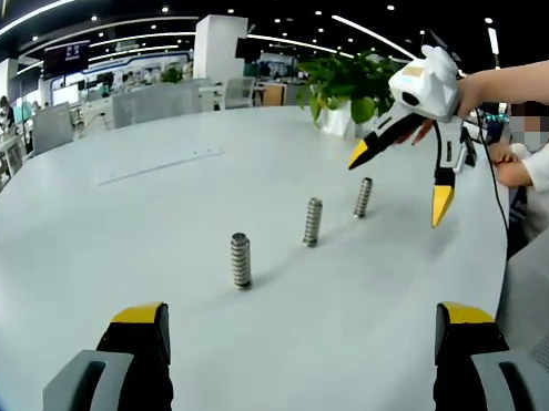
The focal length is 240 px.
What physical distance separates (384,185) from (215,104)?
299.3cm

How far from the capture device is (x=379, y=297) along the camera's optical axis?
0.20 m

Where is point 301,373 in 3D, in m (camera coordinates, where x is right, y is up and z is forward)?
(0.016, -0.122, 0.137)

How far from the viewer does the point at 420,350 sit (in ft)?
0.46

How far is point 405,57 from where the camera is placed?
4616mm

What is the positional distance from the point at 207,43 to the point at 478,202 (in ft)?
18.04

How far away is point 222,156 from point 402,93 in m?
0.39

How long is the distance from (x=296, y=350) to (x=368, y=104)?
63.9 cm

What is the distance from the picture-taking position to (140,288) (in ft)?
0.64

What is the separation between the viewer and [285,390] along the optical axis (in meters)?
0.12

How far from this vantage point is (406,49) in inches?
173.00

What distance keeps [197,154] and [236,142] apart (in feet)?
0.42

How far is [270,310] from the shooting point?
187mm

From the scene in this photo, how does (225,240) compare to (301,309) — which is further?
(225,240)

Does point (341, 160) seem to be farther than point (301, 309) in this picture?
Yes

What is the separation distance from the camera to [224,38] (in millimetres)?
4243

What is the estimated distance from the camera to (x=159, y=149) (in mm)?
552

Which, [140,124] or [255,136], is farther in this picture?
[140,124]

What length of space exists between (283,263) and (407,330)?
0.461 feet

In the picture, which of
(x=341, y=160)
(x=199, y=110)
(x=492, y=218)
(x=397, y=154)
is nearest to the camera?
(x=492, y=218)

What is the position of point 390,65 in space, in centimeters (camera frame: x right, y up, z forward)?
(34.6, 43.2, 56.2)

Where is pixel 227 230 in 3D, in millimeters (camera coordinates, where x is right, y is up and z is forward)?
(-57, -31, 280)

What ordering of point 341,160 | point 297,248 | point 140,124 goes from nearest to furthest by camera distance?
point 297,248, point 341,160, point 140,124
